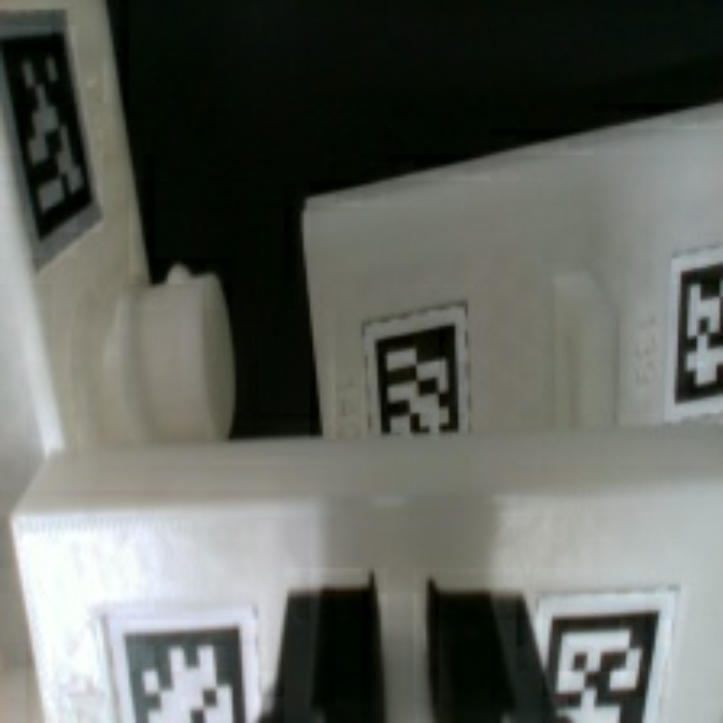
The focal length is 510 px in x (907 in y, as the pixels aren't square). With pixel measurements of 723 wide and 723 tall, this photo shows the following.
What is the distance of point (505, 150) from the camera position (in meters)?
0.13

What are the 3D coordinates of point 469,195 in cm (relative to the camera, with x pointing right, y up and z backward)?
(2.5, 2.2, -12.1)

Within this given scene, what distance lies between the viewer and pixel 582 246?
122 mm

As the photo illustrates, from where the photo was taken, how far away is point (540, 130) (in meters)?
0.13

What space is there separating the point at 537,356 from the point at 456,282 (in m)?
0.02

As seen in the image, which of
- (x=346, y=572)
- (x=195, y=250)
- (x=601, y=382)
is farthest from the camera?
(x=195, y=250)

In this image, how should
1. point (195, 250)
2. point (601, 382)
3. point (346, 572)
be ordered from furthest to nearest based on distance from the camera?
1. point (195, 250)
2. point (601, 382)
3. point (346, 572)

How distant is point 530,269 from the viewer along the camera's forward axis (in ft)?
0.40

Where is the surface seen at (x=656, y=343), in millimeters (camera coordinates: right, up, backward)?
(71, 2, -126)

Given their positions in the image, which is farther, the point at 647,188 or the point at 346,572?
the point at 647,188

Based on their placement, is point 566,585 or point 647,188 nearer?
point 566,585

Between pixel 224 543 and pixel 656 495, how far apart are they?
0.06 meters

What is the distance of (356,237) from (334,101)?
0.02m

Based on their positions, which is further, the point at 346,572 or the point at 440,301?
the point at 440,301

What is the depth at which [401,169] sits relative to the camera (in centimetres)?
13.0

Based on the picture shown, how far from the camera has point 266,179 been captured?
0.13m

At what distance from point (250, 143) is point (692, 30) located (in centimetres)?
10.9

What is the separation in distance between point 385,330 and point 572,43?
2.35 inches

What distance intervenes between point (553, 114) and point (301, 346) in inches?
2.87

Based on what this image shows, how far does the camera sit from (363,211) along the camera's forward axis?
12.2 cm

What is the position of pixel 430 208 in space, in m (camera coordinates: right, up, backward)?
(0.015, 0.020, -0.122)

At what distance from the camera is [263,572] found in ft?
0.25

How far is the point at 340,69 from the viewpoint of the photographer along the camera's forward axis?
0.411 feet
